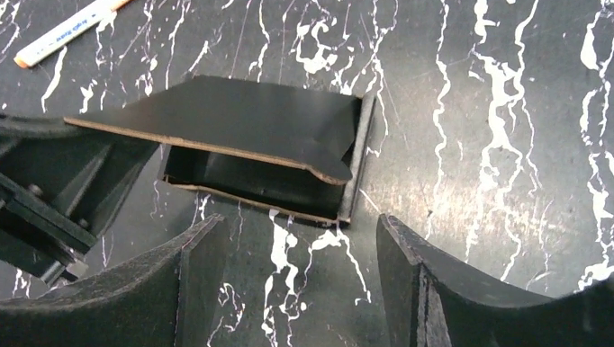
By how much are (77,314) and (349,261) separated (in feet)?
0.683

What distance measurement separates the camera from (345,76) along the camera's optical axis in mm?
280

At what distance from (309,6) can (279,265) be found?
0.194 metres

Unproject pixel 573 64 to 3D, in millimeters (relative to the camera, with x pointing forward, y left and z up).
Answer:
(247, -173, 71)

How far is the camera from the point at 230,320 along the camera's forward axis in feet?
0.859

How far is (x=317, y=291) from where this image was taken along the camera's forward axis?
253 millimetres

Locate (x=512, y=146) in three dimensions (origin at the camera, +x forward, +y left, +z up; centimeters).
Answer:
(24.5, -13.2, 1.8)

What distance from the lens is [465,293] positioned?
0.071 metres

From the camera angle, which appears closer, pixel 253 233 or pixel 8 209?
pixel 8 209

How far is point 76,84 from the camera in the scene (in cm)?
33.3

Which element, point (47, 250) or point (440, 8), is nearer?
point (47, 250)

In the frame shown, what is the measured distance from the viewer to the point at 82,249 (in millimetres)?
196

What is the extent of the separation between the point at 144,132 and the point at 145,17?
19.9cm

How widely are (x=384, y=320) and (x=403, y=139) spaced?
0.386ft

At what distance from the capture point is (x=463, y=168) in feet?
0.817

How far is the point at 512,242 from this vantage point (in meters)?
0.233

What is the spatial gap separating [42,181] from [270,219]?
0.133 m

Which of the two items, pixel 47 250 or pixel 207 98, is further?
pixel 207 98

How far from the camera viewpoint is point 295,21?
11.76 inches

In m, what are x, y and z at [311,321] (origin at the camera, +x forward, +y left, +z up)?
(0.250, -0.003, -0.095)

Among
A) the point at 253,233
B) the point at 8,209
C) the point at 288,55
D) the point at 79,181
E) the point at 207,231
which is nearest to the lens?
the point at 207,231

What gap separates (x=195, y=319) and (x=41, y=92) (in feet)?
1.052

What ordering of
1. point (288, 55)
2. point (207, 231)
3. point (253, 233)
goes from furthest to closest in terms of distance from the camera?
point (288, 55) → point (253, 233) → point (207, 231)
